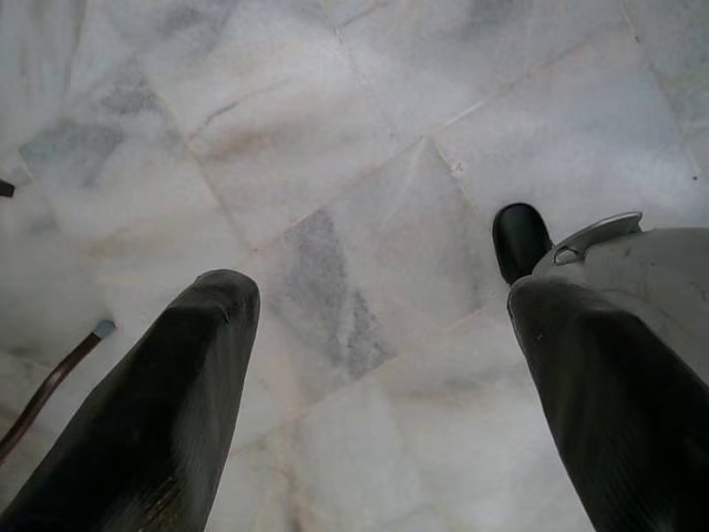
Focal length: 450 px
foreground pick, the spot at pixel (x=626, y=335) vs the spot at pixel (x=575, y=161): spot at pixel (x=626, y=335)
foreground pick, the spot at pixel (x=189, y=324) vs the spot at pixel (x=592, y=99): spot at pixel (x=189, y=324)
foreground pick, the spot at pixel (x=620, y=370) vs the spot at pixel (x=569, y=121): spot at pixel (x=620, y=370)
